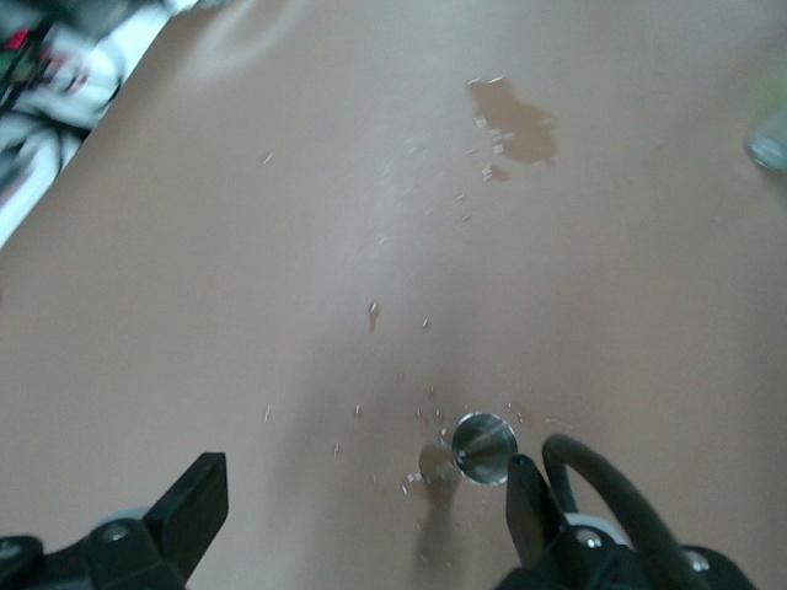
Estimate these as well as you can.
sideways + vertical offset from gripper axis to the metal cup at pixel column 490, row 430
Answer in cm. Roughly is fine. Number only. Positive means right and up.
(+7, -4)
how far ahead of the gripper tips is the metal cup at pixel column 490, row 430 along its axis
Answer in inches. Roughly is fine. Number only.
6
